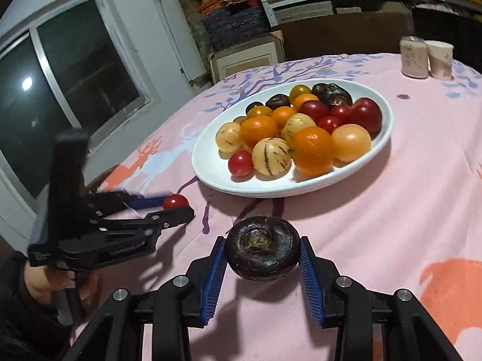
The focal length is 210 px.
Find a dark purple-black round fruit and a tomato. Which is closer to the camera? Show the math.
Dark purple-black round fruit: at (263, 252), depth ≈ 10.8 cm
Tomato: at (175, 201), depth ≈ 21.6 cm
Depths: 10.8 < 21.6
Closer to the camera: dark purple-black round fruit
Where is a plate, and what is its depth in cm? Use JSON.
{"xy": [381, 141], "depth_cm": 15.9}
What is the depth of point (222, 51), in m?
1.384
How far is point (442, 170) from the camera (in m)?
0.151
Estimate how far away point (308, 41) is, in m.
1.081
